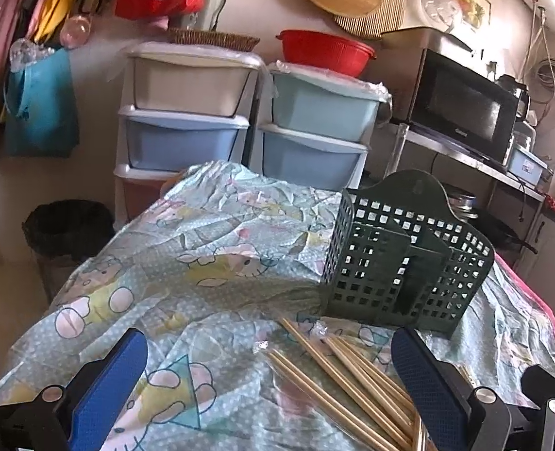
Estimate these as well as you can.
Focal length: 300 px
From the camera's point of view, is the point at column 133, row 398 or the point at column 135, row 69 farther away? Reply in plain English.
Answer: Of the point at column 135, row 69 and the point at column 133, row 398, the one farther from the camera is the point at column 135, row 69.
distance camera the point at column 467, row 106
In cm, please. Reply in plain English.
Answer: Measured from the camera, the point at column 467, row 106 is 76.1 cm away.
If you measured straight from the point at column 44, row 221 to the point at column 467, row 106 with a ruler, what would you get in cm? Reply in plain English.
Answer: Measured point to point, the point at column 44, row 221 and the point at column 467, row 106 are 144.5 cm apart.
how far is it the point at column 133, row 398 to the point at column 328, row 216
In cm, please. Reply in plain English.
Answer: The distance separating the point at column 133, row 398 and the point at column 328, row 216 is roughly 47.1 cm.
